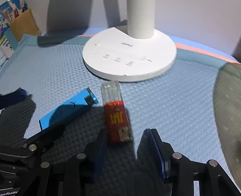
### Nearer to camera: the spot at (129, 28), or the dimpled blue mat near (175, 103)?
dimpled blue mat near (175, 103)

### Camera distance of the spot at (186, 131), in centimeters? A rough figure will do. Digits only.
12

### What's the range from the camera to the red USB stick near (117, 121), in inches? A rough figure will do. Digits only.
5

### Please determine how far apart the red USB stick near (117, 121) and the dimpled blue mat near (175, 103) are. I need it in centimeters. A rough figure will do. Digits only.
7

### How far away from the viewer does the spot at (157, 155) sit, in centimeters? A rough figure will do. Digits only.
8

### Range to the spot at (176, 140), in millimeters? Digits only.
114

